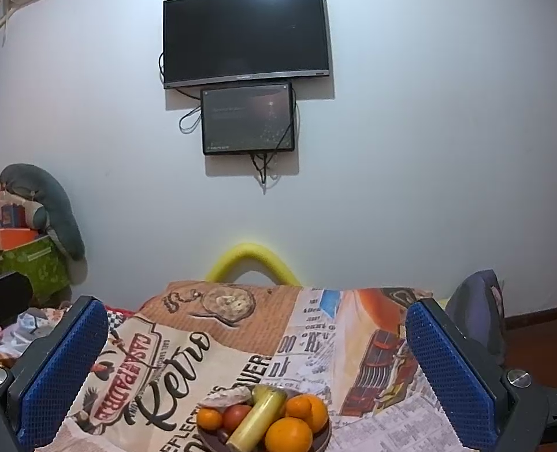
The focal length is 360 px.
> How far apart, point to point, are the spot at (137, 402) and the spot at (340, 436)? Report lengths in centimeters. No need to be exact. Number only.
32
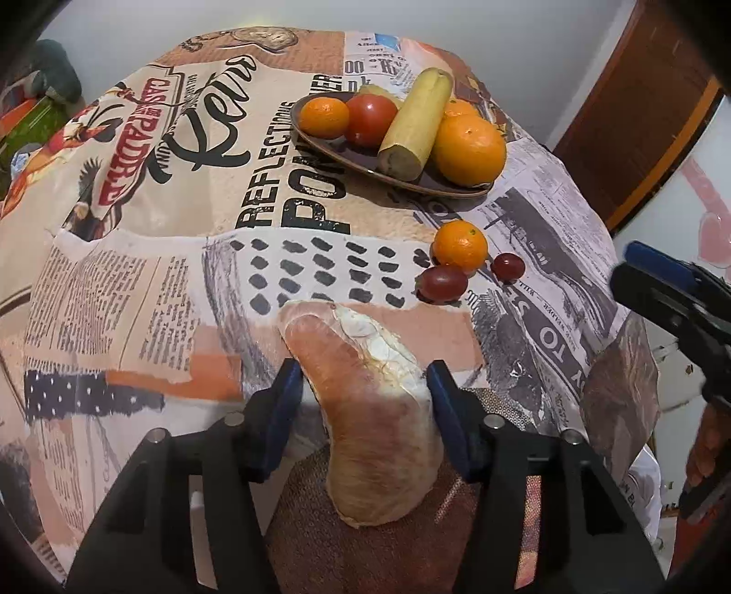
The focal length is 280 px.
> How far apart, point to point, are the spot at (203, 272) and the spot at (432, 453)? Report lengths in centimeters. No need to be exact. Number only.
14
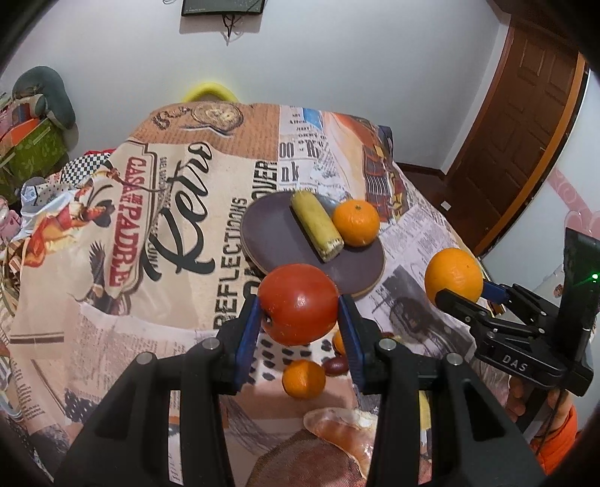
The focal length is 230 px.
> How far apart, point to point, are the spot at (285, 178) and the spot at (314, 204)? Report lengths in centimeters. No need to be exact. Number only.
13
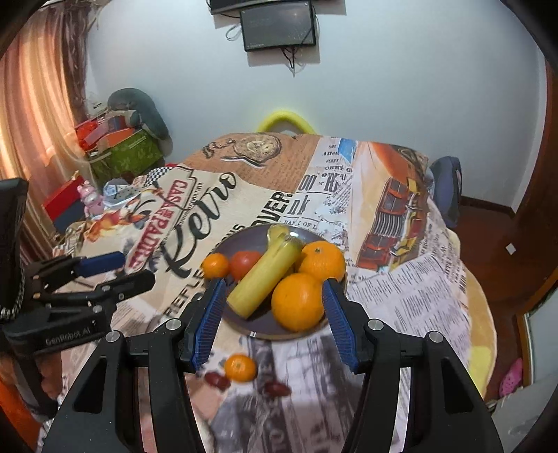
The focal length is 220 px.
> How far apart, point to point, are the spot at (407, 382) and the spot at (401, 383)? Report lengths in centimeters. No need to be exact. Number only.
1
